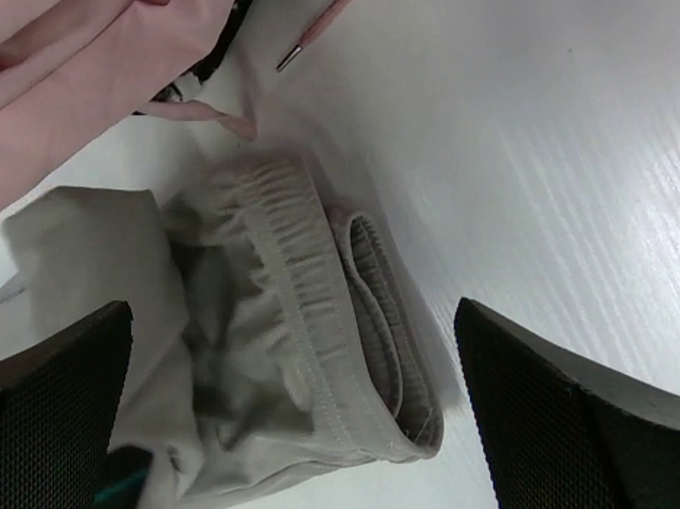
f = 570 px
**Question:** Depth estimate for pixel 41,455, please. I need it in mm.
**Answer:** 94 mm

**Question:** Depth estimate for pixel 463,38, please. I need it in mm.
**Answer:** 236 mm

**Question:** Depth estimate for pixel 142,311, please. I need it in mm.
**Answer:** 248 mm

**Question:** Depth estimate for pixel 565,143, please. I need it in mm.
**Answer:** 233 mm

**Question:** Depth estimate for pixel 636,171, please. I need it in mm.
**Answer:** 226 mm

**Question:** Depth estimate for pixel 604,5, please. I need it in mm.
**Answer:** 213 mm

